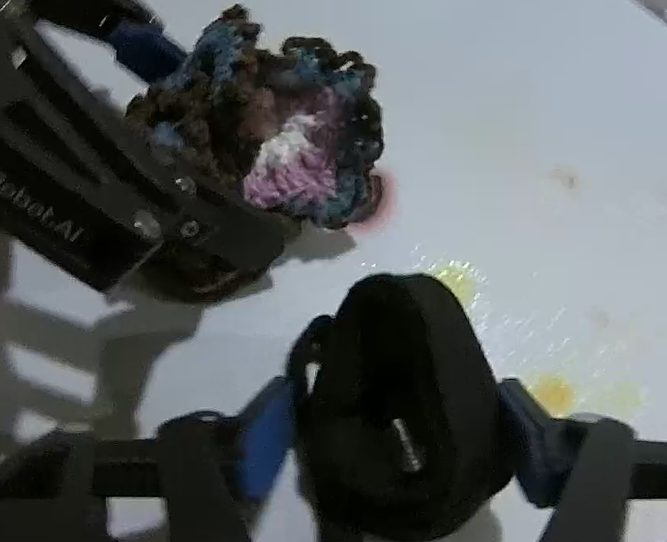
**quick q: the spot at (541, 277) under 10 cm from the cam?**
No.

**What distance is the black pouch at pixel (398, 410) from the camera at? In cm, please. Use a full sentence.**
The z-distance from the camera to the black pouch at pixel (398, 410) is 13.2 cm.

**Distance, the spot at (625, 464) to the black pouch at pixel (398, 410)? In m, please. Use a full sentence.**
The distance separating the spot at (625, 464) and the black pouch at pixel (398, 410) is roughly 0.062 m.

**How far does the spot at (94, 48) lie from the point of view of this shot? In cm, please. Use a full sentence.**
Along the camera's viewing axis, the spot at (94, 48) is 25.4 cm out.

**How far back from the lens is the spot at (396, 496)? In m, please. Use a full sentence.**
The range from the camera to the spot at (396, 496) is 0.122 m.

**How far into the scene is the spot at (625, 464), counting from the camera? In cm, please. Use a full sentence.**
The depth of the spot at (625, 464) is 7.6 cm.

